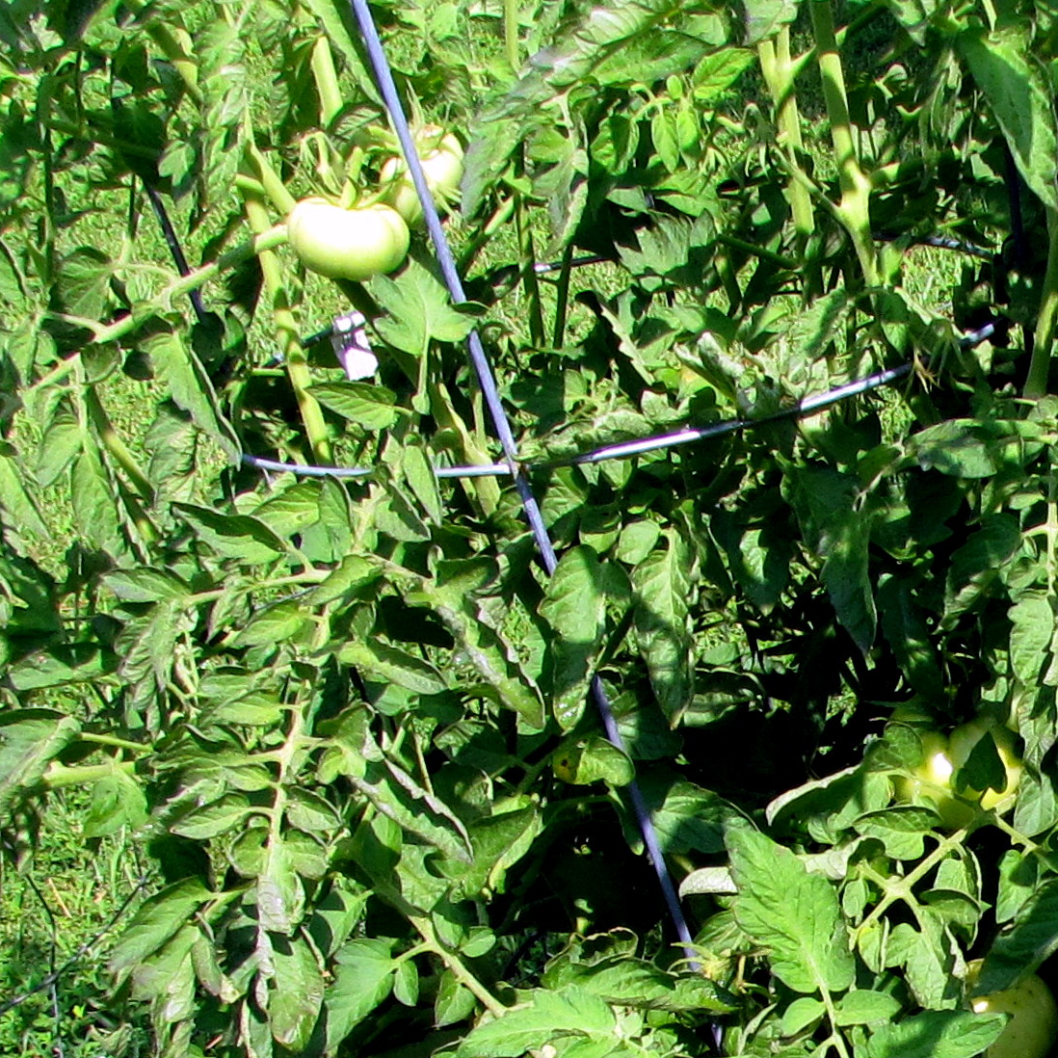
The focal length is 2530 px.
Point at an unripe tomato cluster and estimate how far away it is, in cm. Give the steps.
Position in the image: (375, 220)
Opposite edges: (304, 266), (462, 153)
Size in pixels = sqrt((462 - 304)**2 + (266 - 153)**2) = 194 px
Physical size ~ 8.2 cm
Distance = focal length * physical size / size in pixels = 2530 * 8.2 / 194 = 106.9 cm
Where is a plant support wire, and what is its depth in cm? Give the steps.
Position in the image: (643, 442)
Opposite edges: (249, 465), (996, 329)
Size in pixels = sqrt((996 - 249)**2 + (465 - 329)**2) = 759 px
Physical size ~ 34.0 cm
Distance = focal length * physical size / size in pixels = 2530 * 34.0 / 759 = 113.3 cm
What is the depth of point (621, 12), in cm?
97.8
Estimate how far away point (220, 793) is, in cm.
103.5
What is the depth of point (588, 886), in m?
1.336
